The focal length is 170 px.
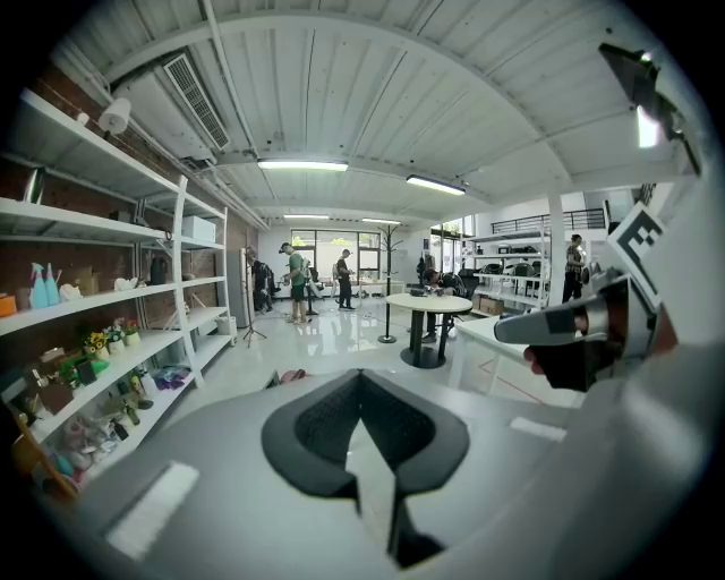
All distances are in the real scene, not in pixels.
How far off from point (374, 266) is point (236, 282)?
12.347 feet

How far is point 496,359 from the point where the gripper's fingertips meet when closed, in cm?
152.8

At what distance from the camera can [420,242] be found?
5.283 meters

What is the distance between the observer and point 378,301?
5309 millimetres

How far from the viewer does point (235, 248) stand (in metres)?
3.409

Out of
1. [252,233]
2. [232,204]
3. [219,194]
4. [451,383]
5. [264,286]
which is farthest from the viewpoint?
[252,233]

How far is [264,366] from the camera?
64.42 inches

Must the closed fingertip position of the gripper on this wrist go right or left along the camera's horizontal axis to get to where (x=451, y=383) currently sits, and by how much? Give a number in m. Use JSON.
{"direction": "right", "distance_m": 0.579}

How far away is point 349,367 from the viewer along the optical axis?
5.659ft

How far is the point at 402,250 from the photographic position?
526.5 cm

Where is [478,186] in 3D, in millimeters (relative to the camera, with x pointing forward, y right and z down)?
(2772, 2350, -2166)

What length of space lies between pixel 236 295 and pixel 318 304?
2.592 meters

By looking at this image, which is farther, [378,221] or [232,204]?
[378,221]

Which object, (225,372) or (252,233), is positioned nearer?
(225,372)

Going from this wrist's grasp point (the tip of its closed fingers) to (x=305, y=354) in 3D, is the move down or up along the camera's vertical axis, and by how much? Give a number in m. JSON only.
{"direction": "down", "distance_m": 0.699}

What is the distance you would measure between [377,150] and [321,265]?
3.609m

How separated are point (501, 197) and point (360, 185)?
10.355 ft

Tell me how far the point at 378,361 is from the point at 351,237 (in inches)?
161.54

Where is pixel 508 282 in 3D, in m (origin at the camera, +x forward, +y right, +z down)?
(4.727, 4.839, -0.340)

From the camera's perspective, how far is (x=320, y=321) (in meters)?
3.366

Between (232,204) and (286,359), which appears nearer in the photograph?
(286,359)

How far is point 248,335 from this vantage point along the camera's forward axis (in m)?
2.426

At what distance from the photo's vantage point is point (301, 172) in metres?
2.612

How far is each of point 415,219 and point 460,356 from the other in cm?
467.4

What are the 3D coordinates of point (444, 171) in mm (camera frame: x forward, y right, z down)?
(2447, 1415, -2101)

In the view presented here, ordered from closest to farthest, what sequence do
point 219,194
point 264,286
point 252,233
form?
1. point 219,194
2. point 264,286
3. point 252,233

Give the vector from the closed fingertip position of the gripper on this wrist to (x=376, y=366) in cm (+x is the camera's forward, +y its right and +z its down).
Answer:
(163.8, 14.1, 73.5)
